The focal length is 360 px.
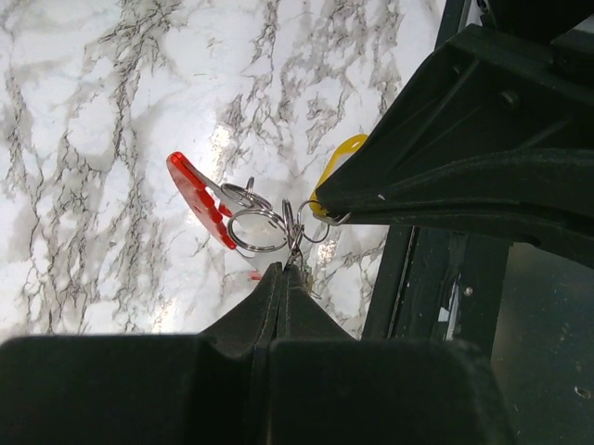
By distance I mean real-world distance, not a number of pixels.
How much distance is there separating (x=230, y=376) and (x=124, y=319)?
35.0cm

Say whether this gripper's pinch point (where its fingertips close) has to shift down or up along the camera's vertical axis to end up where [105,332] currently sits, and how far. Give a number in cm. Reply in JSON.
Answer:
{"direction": "down", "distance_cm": 8.2}

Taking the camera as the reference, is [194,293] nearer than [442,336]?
Yes

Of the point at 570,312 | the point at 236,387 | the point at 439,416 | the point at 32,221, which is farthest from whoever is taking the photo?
the point at 570,312

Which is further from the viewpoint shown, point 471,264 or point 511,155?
point 471,264

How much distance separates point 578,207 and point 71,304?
15.30 inches

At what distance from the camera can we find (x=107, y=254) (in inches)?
13.90

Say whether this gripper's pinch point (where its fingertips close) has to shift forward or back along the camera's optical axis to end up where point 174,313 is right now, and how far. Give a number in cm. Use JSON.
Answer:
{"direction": "forward", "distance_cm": 21.0}

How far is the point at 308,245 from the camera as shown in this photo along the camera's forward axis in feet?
1.300

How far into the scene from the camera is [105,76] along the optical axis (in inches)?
14.74

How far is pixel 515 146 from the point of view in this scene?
10.5 centimetres

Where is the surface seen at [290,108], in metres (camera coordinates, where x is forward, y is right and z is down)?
(0.412, -0.010, -0.134)

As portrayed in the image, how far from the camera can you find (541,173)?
87 mm

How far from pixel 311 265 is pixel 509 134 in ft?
0.976

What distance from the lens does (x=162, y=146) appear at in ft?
1.239

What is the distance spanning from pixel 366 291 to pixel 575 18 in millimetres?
324

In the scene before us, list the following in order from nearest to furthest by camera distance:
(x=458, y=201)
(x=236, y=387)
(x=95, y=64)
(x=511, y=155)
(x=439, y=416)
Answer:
(x=439, y=416) < (x=236, y=387) < (x=511, y=155) < (x=458, y=201) < (x=95, y=64)

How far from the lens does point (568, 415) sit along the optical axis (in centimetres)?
43.5

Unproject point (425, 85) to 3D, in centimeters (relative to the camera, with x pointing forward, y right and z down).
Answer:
(13.8, 4.8, -5.4)

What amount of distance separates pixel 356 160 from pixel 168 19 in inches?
14.12

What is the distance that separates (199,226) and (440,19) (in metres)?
0.407

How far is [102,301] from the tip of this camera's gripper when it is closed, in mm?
275

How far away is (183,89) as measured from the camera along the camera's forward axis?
390 mm

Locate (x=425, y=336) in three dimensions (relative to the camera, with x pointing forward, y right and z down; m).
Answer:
(0.412, 0.144, 0.124)

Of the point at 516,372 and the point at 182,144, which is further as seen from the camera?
the point at 516,372

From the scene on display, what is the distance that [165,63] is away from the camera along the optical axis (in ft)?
1.277

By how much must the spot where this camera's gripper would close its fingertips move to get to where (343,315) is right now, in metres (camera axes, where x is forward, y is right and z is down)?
(0.245, 0.054, 0.078)
